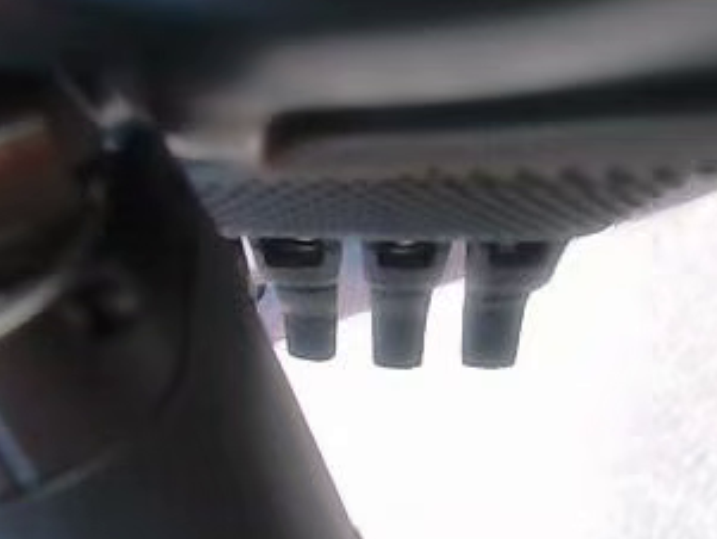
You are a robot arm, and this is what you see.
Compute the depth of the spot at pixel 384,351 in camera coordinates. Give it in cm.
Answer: 14.5 cm
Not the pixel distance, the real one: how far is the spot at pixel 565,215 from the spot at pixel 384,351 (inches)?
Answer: 2.6 in
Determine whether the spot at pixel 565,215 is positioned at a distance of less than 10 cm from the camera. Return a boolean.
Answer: True
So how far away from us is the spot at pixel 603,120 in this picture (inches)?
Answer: 2.6 in
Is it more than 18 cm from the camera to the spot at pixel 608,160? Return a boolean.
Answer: False
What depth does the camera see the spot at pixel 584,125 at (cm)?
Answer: 6.7 cm
